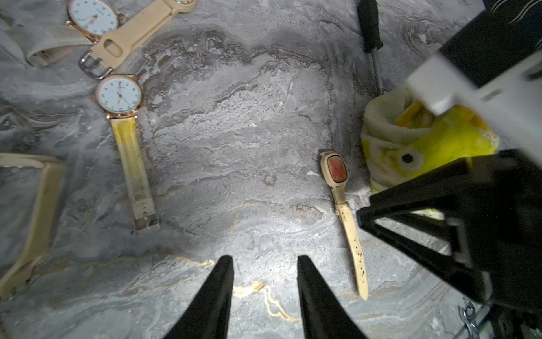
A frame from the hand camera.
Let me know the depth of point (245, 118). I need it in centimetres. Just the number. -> 19.0
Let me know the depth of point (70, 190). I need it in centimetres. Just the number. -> 13.6
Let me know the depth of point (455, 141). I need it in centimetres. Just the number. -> 18.4
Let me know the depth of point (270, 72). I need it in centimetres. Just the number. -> 20.9
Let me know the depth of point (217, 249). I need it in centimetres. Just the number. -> 16.3
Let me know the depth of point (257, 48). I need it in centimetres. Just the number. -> 20.7
